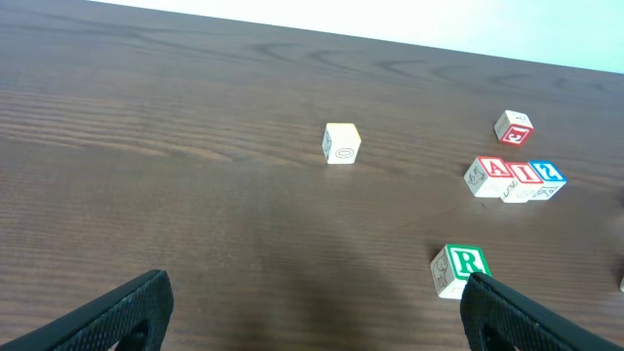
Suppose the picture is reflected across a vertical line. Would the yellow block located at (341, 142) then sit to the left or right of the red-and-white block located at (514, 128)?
Right
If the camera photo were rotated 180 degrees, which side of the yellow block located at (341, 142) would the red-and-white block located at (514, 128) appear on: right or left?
Left
